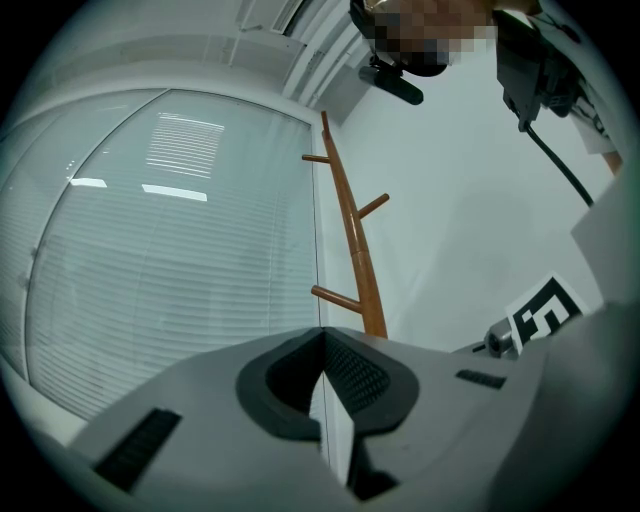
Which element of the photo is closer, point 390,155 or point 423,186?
point 423,186

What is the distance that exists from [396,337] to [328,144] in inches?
28.10

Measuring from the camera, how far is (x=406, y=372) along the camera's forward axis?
1.82 inches

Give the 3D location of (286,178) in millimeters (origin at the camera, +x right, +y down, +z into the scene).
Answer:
(-148, -327, 595)

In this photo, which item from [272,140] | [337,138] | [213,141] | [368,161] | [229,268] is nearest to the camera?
[229,268]

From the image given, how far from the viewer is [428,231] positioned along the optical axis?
1.593ft

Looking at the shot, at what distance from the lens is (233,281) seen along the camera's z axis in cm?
38.6

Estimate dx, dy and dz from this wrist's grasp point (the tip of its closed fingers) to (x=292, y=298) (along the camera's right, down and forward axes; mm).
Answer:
(-96, 80, 338)

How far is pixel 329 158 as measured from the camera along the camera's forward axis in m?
0.361

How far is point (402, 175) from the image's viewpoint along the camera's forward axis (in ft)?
1.961

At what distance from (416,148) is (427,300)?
66.0 centimetres

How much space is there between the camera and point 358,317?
520mm

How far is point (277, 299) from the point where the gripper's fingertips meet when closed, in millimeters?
356

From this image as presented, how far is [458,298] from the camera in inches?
14.45

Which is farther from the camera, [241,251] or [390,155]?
[390,155]

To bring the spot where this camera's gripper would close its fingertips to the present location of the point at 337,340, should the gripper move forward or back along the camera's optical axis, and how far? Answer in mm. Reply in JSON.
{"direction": "back", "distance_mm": 21}

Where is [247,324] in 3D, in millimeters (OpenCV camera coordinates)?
(-199, 188, 364)

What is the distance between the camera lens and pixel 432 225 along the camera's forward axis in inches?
18.70

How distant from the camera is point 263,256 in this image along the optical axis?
452mm

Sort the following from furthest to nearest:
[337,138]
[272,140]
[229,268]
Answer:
[337,138] > [272,140] > [229,268]

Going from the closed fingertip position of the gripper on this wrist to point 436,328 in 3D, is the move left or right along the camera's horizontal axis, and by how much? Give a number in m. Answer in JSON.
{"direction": "right", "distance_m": 0.374}

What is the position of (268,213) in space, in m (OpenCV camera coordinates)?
(-0.186, -0.147, 0.506)

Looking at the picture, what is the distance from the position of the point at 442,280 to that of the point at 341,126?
142.7 cm

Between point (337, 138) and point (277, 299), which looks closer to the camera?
point (277, 299)

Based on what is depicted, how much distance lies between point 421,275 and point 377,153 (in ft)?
2.295

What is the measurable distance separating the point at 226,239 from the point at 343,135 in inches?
48.32

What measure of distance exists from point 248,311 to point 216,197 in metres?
0.379
